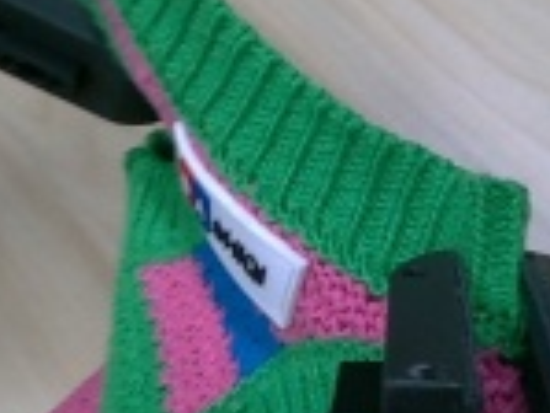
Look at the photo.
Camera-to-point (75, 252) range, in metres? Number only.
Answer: 0.281
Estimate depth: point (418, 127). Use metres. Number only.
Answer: 0.263
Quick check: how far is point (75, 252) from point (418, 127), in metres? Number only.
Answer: 0.122
